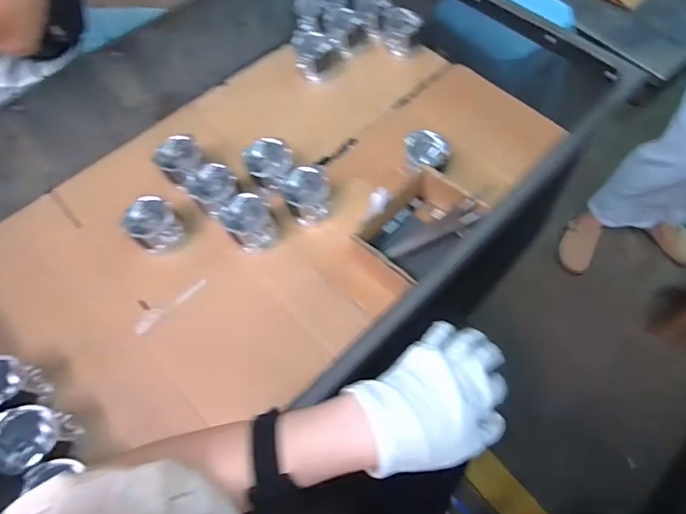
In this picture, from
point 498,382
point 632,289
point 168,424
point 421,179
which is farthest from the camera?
point 632,289

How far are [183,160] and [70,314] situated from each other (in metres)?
0.329

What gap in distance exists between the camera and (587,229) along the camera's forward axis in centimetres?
119.1

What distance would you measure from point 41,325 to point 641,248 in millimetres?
1419

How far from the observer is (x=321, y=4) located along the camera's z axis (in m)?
1.018

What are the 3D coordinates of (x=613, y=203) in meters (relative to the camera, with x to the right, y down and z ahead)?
(0.714, -0.140, 1.103)

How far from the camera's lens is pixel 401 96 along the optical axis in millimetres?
962

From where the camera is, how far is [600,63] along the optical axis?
72.5 centimetres

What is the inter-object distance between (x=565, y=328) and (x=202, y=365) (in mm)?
1007

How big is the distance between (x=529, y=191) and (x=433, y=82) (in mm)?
456

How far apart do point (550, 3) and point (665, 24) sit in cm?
58.4

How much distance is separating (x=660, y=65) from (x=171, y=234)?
1.496 m

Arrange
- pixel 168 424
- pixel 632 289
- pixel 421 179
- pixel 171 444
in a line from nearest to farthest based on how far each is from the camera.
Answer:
pixel 171 444
pixel 168 424
pixel 421 179
pixel 632 289

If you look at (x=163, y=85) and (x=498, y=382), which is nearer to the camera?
(x=498, y=382)

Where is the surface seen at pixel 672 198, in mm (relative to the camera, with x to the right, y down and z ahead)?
(816, -145, 1018)

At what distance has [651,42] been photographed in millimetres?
1321

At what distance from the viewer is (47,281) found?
34.59 inches

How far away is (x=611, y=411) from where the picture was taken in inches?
46.17

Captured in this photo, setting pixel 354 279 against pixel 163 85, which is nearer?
pixel 354 279

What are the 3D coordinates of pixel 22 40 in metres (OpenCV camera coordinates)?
(-0.478, -0.329, 0.730)

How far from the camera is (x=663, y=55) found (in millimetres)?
1284

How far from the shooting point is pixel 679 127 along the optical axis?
82.0cm

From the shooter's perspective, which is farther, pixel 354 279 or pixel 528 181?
pixel 354 279
